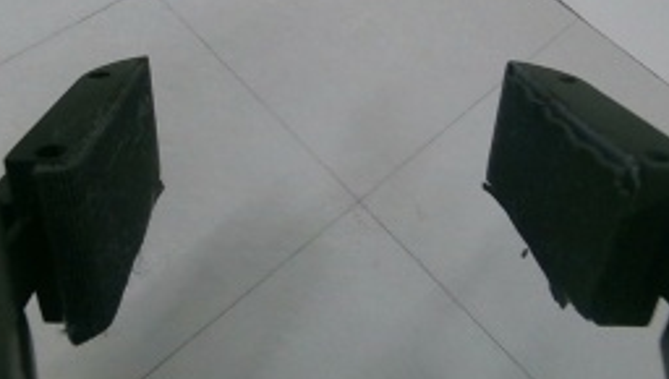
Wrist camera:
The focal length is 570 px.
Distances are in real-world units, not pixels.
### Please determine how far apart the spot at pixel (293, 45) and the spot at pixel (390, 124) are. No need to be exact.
The direct distance between the spot at pixel (293, 45) and the spot at pixel (390, 124) works out to 4 cm.

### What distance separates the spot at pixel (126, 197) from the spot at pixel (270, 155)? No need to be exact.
The real-world distance between the spot at pixel (126, 197) and the spot at pixel (270, 155) is approximately 6 cm.

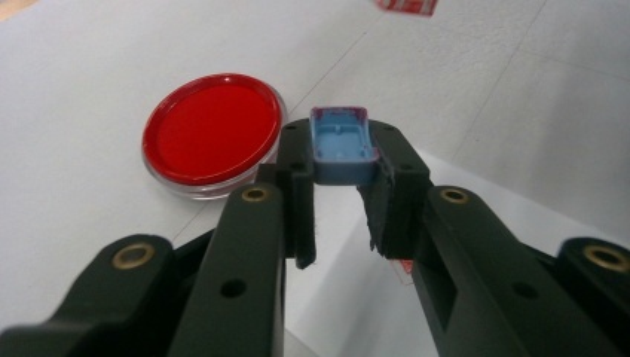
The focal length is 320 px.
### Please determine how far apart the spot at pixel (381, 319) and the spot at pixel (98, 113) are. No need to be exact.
The direct distance between the spot at pixel (381, 319) and the spot at pixel (98, 113) works out to 21 cm.

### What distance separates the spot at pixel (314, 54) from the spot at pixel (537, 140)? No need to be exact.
The real-world distance between the spot at pixel (314, 54) and the spot at pixel (537, 140) is approximately 14 cm.

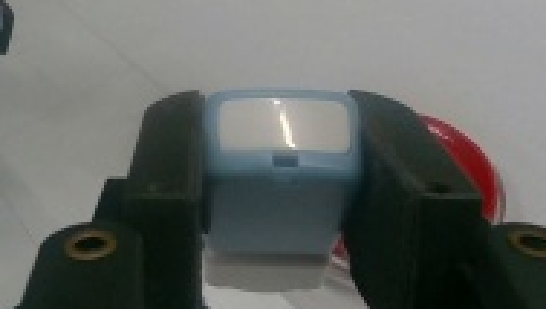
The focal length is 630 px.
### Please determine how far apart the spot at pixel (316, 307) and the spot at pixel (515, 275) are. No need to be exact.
The direct distance between the spot at pixel (316, 307) and the spot at pixel (515, 275) works out to 16 cm.

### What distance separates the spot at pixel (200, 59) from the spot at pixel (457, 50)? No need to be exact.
The real-world distance between the spot at pixel (200, 59) and the spot at pixel (457, 50) is approximately 13 cm.

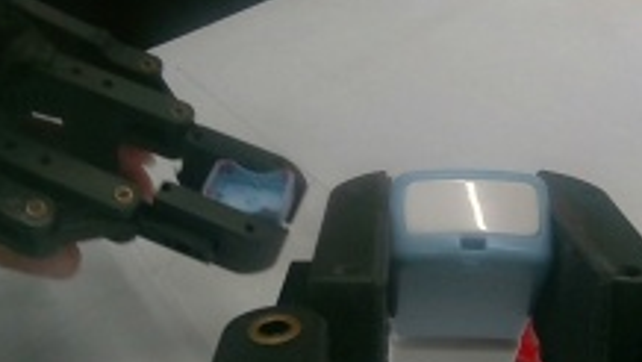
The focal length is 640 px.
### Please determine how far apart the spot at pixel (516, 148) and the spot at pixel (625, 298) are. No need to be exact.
The direct distance between the spot at pixel (516, 148) and the spot at pixel (625, 298) works out to 27 cm.

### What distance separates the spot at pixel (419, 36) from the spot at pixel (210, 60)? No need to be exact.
The real-world distance between the spot at pixel (419, 36) and the spot at pixel (210, 60) is approximately 16 cm.

